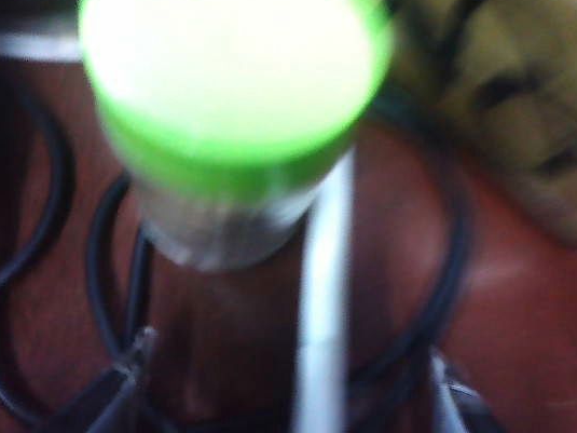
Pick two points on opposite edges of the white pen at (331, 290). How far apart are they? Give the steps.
Actual span: about 1.4 cm
Edges: (300, 290), (349, 291)
Span in the image = sqrt((349 - 300)^2 + (291 - 290)^2) = 49 px
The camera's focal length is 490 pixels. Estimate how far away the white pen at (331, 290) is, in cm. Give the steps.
Depth = focal length * actual span / span in the image = 490 * 1.4 / 49 = 14.0 cm
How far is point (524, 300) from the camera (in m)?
0.147
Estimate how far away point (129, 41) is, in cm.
7.5
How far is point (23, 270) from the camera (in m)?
0.132
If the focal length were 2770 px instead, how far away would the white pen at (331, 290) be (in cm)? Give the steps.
Depth = focal length * actual span / span in the image = 2770 * 1.4 / 49 = 79.1 cm
